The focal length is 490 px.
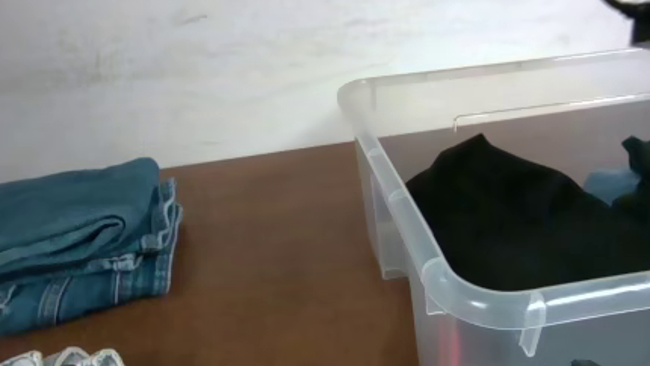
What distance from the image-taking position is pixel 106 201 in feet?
1.423

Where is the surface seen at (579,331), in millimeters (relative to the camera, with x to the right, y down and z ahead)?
(95, 56, 178)

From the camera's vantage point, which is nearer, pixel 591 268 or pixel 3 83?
pixel 591 268

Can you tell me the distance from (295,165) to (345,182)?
0.077m

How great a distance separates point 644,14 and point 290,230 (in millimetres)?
316

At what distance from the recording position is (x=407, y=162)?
16.46 inches

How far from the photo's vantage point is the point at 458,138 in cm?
41.6

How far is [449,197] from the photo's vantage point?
1.161 feet

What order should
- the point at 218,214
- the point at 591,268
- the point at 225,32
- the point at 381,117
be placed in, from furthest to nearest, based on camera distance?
the point at 225,32 > the point at 218,214 > the point at 381,117 > the point at 591,268

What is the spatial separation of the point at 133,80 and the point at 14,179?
7.70 inches

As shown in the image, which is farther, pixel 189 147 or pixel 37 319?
pixel 189 147

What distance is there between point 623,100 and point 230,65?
0.404 meters

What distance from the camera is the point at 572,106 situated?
0.422 meters

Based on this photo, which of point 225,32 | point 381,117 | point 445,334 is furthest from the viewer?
point 225,32

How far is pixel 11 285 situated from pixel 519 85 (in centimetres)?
41.8

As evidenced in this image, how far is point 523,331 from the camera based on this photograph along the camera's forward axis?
0.172 m

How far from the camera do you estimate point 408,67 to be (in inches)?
24.22

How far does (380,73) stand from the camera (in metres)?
0.613

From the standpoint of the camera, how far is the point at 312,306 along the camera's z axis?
1.194ft

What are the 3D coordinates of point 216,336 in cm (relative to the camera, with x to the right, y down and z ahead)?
(-7.7, 11.0, 34.5)

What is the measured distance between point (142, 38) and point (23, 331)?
0.332 metres

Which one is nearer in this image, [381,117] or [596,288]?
[596,288]

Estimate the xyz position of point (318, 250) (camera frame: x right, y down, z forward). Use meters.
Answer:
(-0.006, 0.059, 0.429)
